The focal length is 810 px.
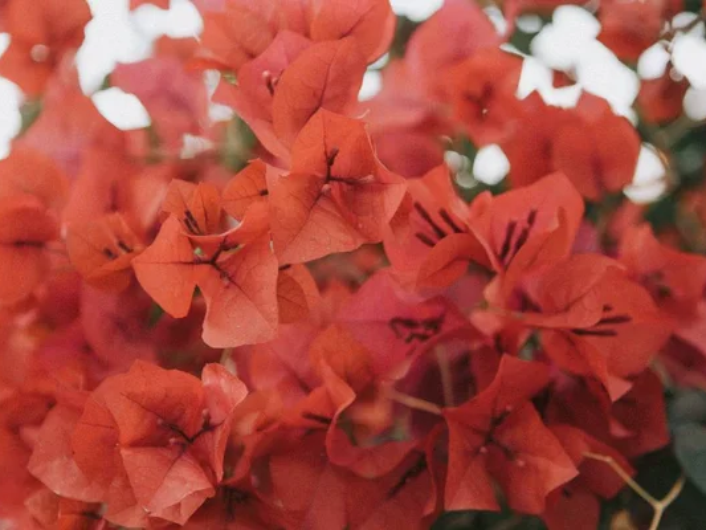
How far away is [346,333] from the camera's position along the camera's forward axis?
0.40 m

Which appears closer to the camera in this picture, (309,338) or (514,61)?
(309,338)

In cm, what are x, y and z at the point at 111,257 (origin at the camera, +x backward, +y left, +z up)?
(-41, 12, 0)

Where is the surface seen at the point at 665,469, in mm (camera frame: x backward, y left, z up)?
(-519, -200, -131)

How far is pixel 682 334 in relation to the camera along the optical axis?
1.64ft

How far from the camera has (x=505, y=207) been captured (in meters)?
0.42

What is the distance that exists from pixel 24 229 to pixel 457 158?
0.34 m

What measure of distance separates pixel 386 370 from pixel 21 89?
1.04 ft

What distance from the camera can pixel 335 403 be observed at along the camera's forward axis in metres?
0.38

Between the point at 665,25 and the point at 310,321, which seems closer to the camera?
the point at 310,321

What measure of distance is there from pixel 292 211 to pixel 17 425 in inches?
8.5

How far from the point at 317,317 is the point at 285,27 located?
154 mm

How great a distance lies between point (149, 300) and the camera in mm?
440

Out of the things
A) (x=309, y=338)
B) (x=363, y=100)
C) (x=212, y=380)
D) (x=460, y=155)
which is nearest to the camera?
(x=212, y=380)

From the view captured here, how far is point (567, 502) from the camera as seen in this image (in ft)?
1.48

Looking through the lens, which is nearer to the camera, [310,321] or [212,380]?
[212,380]

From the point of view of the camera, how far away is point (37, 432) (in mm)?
426

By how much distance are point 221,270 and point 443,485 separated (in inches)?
6.5

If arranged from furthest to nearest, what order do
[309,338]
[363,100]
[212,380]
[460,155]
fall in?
[460,155], [363,100], [309,338], [212,380]

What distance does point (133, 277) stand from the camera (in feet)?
1.38

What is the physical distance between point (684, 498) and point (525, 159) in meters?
0.24

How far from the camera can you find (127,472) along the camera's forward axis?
1.13 ft

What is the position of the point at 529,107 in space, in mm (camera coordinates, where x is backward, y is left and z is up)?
(-510, -111, 99)
